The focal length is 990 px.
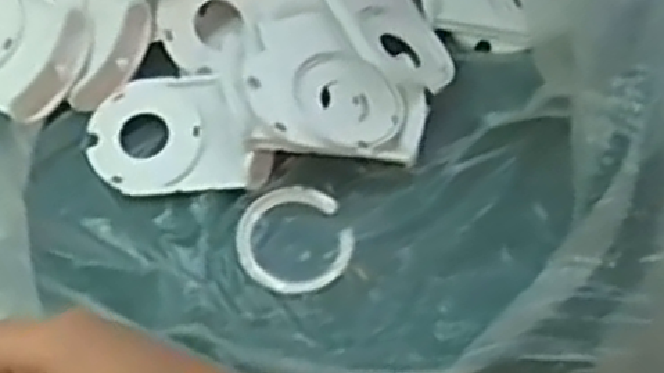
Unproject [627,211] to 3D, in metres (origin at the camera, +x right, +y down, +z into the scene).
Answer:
(0.112, 0.010, 0.379)

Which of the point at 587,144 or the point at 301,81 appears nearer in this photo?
the point at 587,144

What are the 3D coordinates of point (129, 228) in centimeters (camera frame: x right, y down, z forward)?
(-8.9, 1.8, 43.2)

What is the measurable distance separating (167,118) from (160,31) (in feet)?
0.137

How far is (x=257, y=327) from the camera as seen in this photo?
41.6 cm

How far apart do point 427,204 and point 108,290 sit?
0.147 metres

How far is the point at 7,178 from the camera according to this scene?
0.419 metres

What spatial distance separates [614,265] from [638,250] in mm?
10

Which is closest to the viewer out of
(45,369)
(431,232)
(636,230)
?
(45,369)

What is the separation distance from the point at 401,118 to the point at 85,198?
0.147 metres

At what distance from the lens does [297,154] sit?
0.449 m

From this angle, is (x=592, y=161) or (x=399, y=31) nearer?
(x=592, y=161)

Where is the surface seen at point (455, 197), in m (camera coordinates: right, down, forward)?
(0.056, 0.005, 0.452)

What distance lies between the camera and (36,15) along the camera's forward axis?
467 millimetres

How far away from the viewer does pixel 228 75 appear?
442mm

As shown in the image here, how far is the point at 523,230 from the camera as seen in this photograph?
0.447 metres

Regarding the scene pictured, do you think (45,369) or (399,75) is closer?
(45,369)

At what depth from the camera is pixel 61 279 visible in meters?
0.399

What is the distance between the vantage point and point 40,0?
0.470m

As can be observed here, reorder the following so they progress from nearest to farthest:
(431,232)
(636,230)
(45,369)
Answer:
(45,369)
(636,230)
(431,232)

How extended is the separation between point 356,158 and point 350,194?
1.7 centimetres

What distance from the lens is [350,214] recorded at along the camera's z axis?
0.445 metres

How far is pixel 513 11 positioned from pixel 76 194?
8.61 inches
